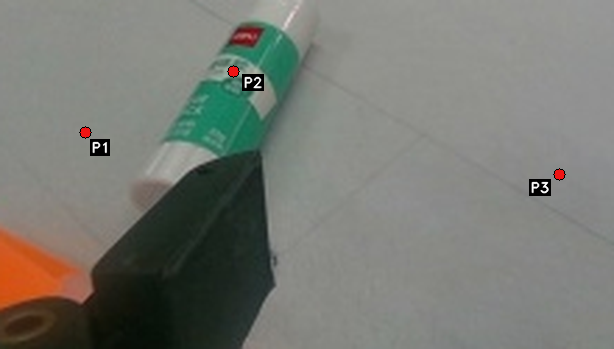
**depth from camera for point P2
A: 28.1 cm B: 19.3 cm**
B

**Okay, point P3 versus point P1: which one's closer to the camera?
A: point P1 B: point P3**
B

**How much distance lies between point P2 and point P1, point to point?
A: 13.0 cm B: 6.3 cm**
B

